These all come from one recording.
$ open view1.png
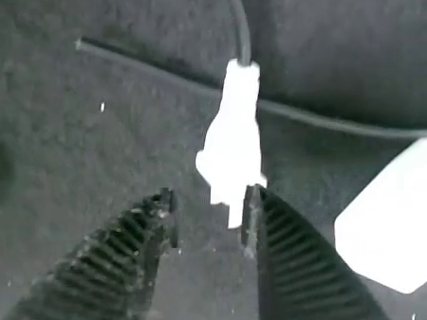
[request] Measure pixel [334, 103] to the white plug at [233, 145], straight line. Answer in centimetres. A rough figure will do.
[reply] 3 centimeters
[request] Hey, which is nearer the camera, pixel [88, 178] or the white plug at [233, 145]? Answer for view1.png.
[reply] The white plug at [233, 145]
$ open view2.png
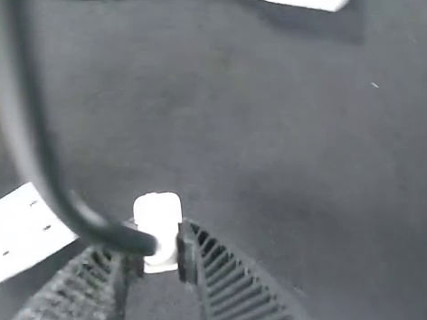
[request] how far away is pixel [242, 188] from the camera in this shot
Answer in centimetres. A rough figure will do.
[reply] 19 centimeters
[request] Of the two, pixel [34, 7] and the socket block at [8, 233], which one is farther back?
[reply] Pixel [34, 7]
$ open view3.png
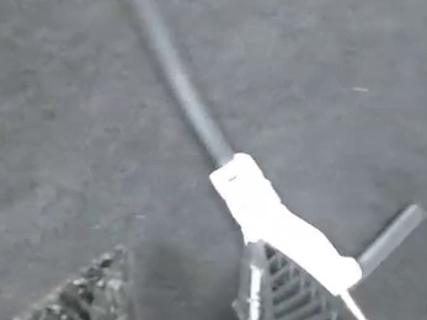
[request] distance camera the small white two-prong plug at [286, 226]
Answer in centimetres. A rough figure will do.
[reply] 14 centimeters
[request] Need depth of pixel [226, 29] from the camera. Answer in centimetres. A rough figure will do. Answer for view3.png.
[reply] 13 centimeters
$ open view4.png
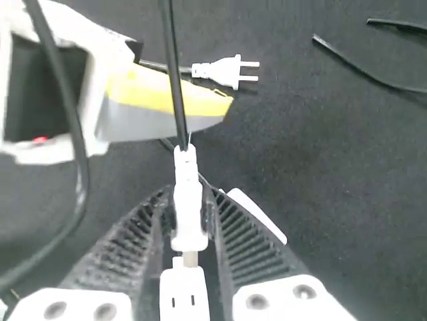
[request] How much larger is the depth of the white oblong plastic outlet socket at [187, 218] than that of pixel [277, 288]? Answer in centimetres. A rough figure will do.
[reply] 5 centimeters
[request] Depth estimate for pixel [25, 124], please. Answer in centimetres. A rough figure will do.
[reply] 11 centimeters
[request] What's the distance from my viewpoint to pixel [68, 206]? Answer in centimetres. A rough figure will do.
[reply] 22 centimeters
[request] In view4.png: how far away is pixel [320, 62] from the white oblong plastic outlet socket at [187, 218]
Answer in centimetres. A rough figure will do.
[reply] 19 centimeters
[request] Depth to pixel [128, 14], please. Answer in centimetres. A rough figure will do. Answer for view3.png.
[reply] 13 centimeters
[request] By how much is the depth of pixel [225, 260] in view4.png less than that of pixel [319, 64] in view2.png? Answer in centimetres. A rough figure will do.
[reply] 11 centimeters
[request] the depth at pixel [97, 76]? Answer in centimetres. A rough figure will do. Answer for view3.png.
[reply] 13 centimeters
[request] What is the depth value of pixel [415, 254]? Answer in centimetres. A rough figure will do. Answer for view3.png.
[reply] 15 centimeters
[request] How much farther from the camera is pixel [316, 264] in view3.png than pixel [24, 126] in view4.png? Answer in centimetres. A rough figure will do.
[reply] 3 centimeters
